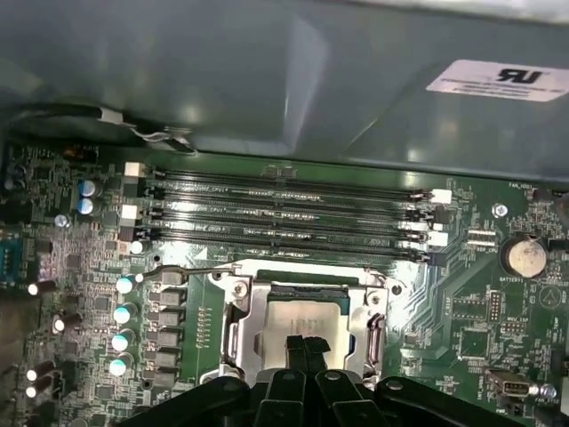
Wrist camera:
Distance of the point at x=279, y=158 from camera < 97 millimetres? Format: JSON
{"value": false}
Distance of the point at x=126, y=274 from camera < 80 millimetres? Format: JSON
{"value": false}
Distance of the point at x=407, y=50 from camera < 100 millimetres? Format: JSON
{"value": true}
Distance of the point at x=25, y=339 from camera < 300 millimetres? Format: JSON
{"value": true}
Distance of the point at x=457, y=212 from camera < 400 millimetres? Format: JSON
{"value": true}
